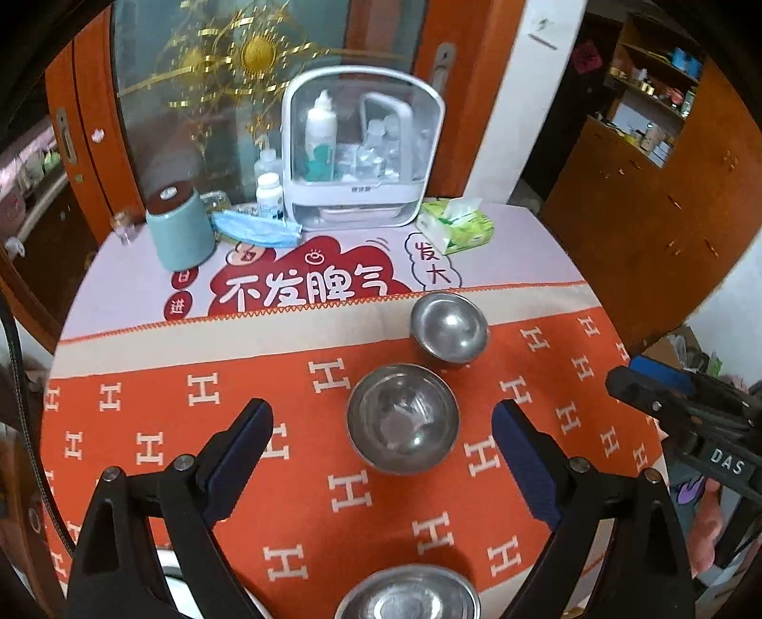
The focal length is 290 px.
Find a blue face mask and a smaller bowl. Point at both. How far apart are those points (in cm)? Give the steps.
Blue face mask: pixel (254, 229), depth ≈ 46.0 cm
Smaller bowl: pixel (448, 328), depth ≈ 39.9 cm
Offset in the image plane ≈ 35.7 cm
Depth offset = 46.0 - 39.9 = 6.1 cm
Distance = sqrt(offset in the image plane^2 + depth offset^2) = sqrt(35.7^2 + 6.1^2) = 36.2 cm
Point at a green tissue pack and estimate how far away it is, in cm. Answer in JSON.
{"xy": [455, 226], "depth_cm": 50.4}
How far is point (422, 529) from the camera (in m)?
0.275
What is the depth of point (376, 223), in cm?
54.2
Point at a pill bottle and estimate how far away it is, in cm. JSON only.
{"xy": [269, 193], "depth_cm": 45.6}
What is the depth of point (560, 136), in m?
1.859
